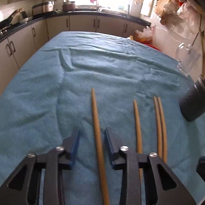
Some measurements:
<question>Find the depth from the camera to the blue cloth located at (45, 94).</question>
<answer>146 mm</answer>
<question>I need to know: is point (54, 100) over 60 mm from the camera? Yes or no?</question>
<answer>Yes</answer>
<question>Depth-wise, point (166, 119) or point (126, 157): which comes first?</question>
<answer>Point (126, 157)</answer>
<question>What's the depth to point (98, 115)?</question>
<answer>144 mm</answer>
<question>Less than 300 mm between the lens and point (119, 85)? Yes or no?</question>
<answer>Yes</answer>
